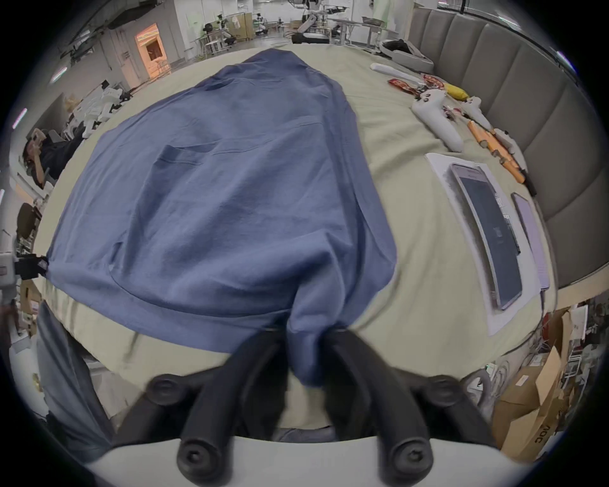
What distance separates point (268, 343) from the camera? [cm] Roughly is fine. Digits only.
8
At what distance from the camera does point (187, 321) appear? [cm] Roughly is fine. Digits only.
10
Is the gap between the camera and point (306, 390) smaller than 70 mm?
no
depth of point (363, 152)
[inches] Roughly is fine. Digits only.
6
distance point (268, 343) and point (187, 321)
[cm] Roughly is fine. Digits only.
7
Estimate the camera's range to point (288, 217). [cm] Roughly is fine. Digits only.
13
